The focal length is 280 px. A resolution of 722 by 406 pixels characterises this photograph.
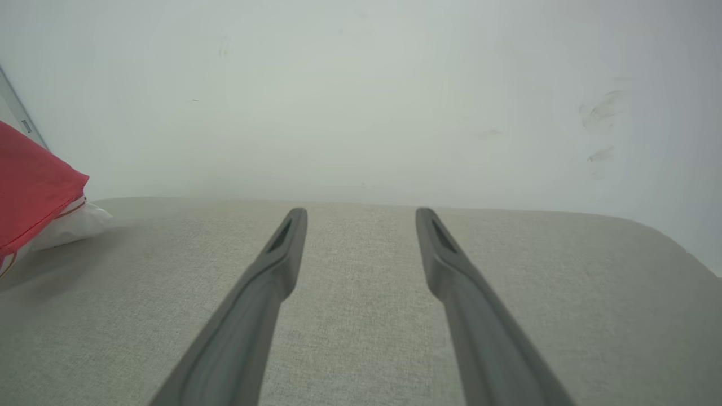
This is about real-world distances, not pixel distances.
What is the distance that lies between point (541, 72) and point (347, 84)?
35.6cm

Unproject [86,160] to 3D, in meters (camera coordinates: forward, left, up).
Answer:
(0.788, 0.815, 0.118)

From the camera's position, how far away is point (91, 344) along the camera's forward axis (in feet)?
0.833

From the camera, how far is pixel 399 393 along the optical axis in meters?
0.205

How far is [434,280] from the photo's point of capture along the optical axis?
85mm

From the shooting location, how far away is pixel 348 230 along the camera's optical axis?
38.9 centimetres

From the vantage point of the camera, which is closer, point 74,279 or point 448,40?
point 74,279

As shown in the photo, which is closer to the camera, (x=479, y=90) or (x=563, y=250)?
(x=563, y=250)

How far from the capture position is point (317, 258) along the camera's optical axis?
1.109 feet

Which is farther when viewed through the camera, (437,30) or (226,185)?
(226,185)

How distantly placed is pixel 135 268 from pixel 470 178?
604mm

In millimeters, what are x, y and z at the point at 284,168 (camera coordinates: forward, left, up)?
(672, 184, 77)

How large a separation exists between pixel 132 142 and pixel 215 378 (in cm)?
91.0

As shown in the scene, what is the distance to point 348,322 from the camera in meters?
0.258

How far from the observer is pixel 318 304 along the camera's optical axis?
27.8 cm

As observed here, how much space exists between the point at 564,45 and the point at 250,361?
61.9 centimetres

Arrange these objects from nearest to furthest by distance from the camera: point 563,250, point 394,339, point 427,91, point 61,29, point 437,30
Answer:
1. point 394,339
2. point 563,250
3. point 437,30
4. point 427,91
5. point 61,29

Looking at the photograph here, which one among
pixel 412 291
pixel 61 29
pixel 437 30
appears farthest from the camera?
pixel 61 29

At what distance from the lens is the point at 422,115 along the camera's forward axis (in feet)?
1.813

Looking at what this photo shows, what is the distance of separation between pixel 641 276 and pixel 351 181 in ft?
1.681

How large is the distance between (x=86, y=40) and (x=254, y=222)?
0.657 metres

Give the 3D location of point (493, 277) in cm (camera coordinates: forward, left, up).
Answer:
(29.6, -14.7, -8.4)

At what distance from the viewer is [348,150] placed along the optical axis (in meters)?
0.620
